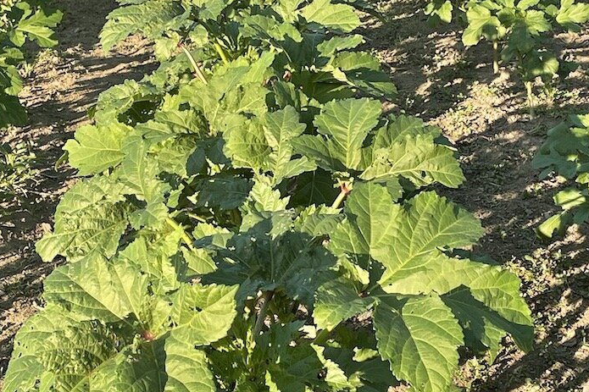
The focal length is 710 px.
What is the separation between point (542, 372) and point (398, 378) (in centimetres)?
244

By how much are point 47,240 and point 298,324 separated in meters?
0.83

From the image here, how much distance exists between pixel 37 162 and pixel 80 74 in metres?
1.73

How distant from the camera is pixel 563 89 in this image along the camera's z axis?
5.74 meters

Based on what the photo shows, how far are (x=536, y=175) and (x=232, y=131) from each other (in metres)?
3.38

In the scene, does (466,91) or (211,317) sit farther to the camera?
(466,91)

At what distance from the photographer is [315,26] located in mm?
2678

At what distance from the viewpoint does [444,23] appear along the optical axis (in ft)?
23.3

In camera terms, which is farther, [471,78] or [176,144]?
[471,78]

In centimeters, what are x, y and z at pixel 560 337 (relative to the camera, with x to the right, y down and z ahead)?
(139, 74, 369)

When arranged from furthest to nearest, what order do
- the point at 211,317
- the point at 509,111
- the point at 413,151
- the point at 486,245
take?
1. the point at 509,111
2. the point at 486,245
3. the point at 413,151
4. the point at 211,317

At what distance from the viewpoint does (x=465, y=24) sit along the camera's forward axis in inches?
253

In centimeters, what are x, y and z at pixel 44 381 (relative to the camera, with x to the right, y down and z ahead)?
(-53, 39, 150)

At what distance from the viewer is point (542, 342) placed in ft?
12.0

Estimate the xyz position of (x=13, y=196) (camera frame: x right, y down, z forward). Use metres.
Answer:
(-1.95, 0.01, 4.92)

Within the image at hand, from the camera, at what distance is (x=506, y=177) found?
492cm

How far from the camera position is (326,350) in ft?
5.80

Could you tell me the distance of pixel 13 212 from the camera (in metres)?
4.82

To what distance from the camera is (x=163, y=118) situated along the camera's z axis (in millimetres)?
2200

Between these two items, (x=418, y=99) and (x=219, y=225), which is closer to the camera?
(x=219, y=225)

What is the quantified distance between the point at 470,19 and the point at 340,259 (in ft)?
13.2

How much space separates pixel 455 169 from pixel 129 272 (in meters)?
0.90

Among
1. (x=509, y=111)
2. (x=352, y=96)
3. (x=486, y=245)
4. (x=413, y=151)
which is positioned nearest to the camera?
(x=413, y=151)
